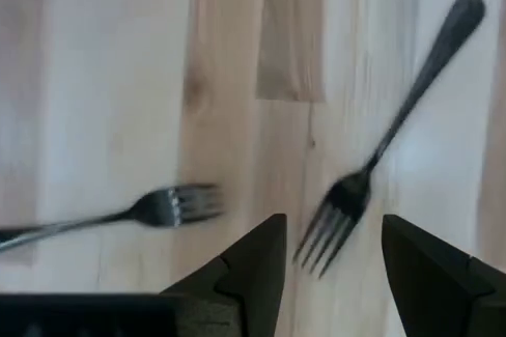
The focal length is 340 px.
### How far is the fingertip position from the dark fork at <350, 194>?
90 mm

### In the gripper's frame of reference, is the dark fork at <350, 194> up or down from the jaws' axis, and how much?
26 mm down

